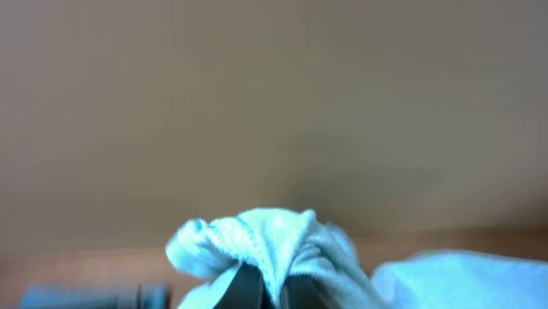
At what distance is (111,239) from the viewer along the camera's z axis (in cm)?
55.9

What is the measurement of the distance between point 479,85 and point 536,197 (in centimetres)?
43.7

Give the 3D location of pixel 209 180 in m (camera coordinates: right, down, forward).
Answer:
(-0.104, 0.042, 0.461)

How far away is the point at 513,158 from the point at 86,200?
0.74 m

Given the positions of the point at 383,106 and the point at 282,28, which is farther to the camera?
the point at 383,106

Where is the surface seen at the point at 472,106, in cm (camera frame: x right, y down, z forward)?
(28.5, -6.8, 40.4)

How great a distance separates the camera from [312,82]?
34.6cm

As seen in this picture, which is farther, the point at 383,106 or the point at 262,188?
the point at 262,188

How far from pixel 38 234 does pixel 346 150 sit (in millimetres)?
569

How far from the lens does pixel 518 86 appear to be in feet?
1.27

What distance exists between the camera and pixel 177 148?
400mm

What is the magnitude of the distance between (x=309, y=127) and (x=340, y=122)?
1.72 inches

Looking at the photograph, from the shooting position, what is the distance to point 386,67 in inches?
13.45

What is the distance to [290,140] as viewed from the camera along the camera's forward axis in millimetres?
414

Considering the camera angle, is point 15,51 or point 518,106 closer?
point 15,51

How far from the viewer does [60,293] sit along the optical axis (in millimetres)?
519

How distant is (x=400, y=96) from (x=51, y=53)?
1.329 feet

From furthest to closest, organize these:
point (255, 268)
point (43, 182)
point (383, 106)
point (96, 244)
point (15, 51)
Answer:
point (96, 244) → point (43, 182) → point (383, 106) → point (15, 51) → point (255, 268)

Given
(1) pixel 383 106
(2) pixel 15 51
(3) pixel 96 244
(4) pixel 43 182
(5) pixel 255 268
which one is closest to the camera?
(5) pixel 255 268

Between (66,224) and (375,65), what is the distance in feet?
1.87

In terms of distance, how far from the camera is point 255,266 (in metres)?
0.07

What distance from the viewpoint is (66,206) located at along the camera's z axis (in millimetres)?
467

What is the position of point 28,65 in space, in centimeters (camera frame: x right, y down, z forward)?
(-25.3, -9.2, 29.3)
